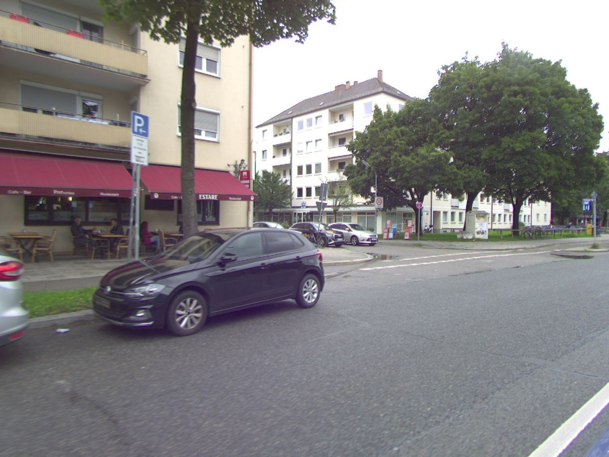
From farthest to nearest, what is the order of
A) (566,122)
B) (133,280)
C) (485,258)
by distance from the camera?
1. (566,122)
2. (485,258)
3. (133,280)

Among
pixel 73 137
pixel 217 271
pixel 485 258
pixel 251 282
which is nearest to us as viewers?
pixel 217 271

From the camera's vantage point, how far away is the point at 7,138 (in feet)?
40.4

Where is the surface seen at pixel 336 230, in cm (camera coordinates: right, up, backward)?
(197, -11, -2494)

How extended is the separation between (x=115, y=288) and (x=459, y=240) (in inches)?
1114

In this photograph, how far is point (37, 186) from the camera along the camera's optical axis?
1135cm

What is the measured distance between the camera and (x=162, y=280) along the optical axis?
5.40 metres

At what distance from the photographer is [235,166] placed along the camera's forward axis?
1828cm

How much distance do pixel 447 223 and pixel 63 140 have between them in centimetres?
4883

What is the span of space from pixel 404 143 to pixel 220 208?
17623 millimetres

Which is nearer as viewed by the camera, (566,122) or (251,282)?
(251,282)

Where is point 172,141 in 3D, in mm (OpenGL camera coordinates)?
(-5359, 3402, -16336)

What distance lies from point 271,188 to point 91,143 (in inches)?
1476

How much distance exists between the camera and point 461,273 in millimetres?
12578

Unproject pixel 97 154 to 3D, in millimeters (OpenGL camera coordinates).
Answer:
(-7457, 2578, -14436)

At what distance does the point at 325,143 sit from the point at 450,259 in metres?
35.7

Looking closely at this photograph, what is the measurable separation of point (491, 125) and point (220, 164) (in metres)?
23.5

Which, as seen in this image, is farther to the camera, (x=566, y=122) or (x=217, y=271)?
(x=566, y=122)

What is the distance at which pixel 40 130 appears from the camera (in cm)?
1291

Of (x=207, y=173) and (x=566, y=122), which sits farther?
(x=566, y=122)

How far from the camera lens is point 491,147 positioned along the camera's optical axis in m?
30.0

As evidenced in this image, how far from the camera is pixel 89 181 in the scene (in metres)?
12.6

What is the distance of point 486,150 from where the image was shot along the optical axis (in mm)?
29840
